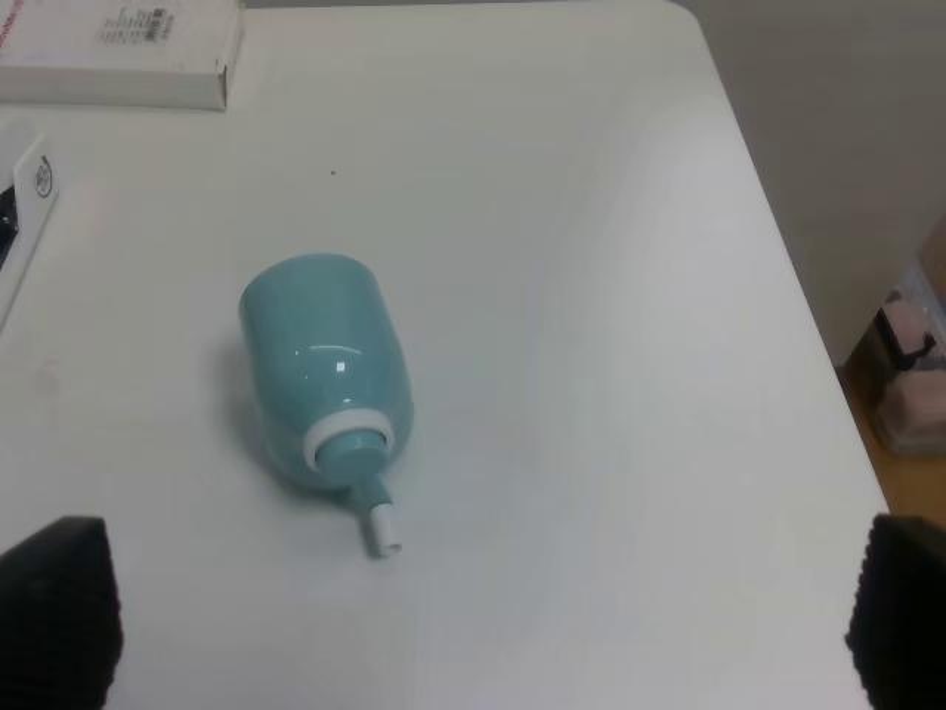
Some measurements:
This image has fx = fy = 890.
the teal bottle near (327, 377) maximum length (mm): 112
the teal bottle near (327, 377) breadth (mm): 63
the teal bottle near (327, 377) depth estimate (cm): 34
